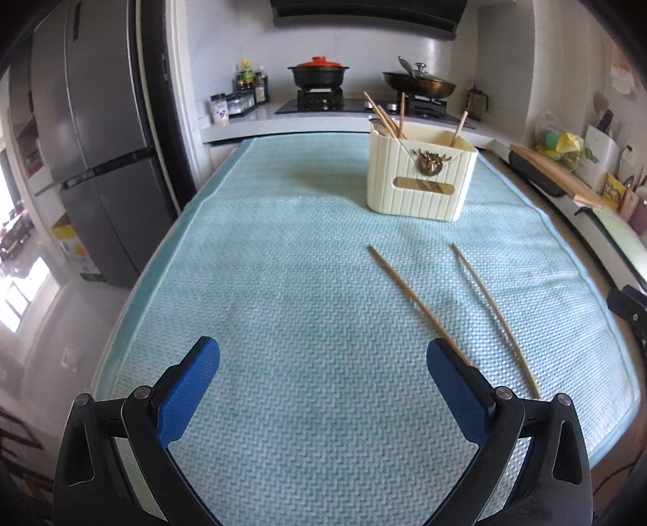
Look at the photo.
depth reading for the spot at [361, 87] - 1.031 m
deeper of the spot at [376, 203] and the spot at [140, 228] - the spot at [140, 228]
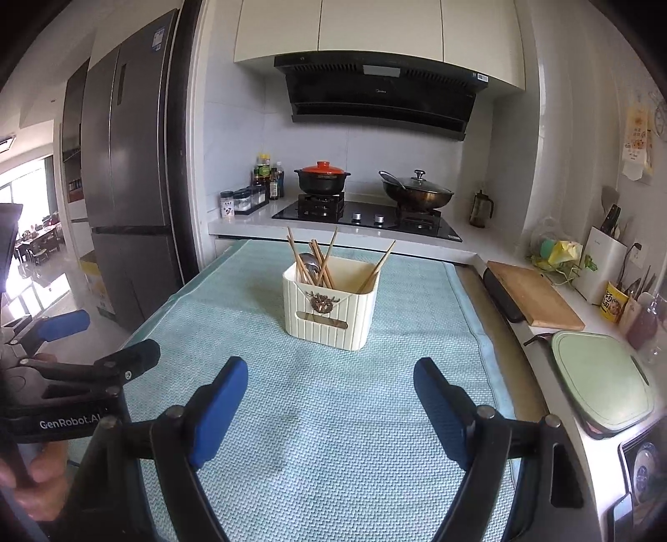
depth reading for the spot at [522, 251] - 0.819 m
deeper of the spot at [302, 157] and the spot at [318, 211] - the spot at [302, 157]
